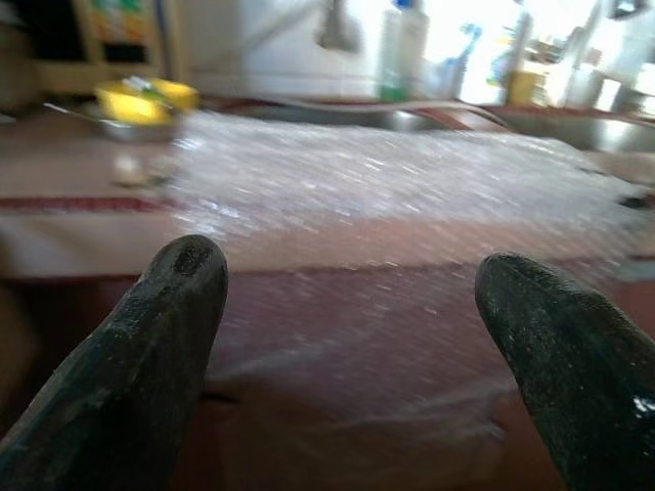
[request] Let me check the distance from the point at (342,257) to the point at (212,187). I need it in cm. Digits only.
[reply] 13.4
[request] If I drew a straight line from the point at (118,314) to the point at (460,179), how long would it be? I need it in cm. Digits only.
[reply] 37.6
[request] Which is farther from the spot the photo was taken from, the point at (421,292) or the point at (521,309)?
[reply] point at (421,292)
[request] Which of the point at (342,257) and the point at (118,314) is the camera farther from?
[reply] point at (342,257)
